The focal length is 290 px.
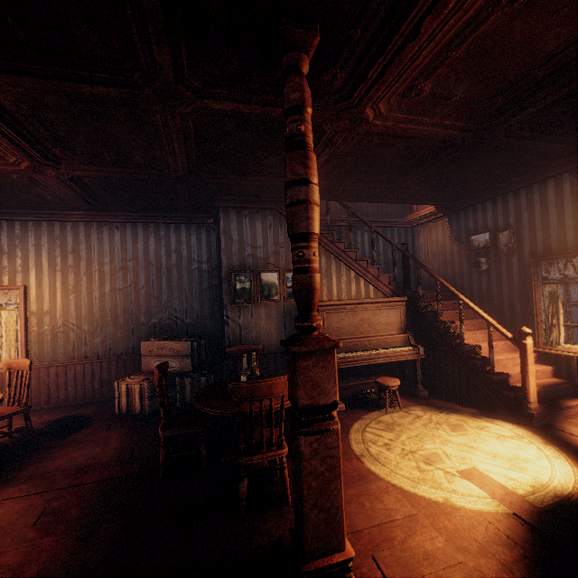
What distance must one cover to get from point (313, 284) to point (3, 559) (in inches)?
130

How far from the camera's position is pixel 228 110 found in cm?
302

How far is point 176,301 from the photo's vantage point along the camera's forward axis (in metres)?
6.51

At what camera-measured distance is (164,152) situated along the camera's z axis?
149 inches

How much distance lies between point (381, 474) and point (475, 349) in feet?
10.4

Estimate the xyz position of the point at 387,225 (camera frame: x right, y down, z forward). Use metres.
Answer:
(2.71, -1.75, 7.92)

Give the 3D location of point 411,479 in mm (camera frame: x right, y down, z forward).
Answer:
(1276, 1982, 3014)

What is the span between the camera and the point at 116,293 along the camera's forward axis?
6195 millimetres

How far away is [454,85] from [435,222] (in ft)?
16.5

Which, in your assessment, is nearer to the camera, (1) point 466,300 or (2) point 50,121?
(2) point 50,121

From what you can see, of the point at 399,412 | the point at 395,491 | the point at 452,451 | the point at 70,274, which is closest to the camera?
the point at 395,491

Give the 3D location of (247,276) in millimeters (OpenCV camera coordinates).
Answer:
(-799, -237, 5617)

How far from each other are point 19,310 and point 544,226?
9.86 meters

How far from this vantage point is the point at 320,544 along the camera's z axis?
6.40 ft

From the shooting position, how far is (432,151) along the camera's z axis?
4.13 meters

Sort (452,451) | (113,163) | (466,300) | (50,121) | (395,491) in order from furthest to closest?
1. (466,300)
2. (113,163)
3. (452,451)
4. (50,121)
5. (395,491)

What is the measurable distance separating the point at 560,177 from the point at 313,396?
5709 millimetres

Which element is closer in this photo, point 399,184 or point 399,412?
point 399,412

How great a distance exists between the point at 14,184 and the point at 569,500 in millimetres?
7983

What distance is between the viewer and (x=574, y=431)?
3.82 meters

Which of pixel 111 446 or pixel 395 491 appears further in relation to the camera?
pixel 111 446

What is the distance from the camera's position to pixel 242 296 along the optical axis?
559 cm

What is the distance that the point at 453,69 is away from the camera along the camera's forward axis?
2.61 metres
